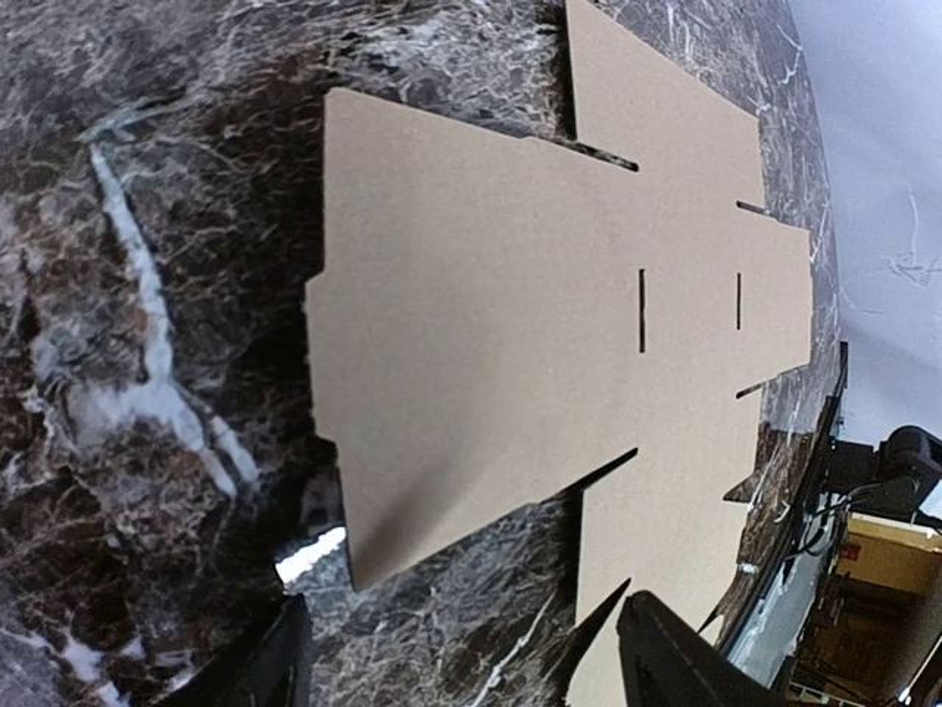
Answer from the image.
Shift the hand to face the slit at (642, 324): how much over and up or down? Round it. Reply in plain English.
Shift 6 cm to the right and 3 cm up.
What distance along the pointing axis separates the jaws from the slit at (642, 324)? Round it. Reply in plain English.
About 10 cm along the axis.
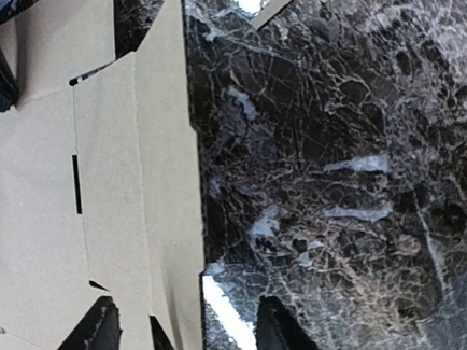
What distance along the pointing axis separates the jaws from the cardboard at (72, 187)? Round it. Reply in plain English.
About 9 cm along the axis.
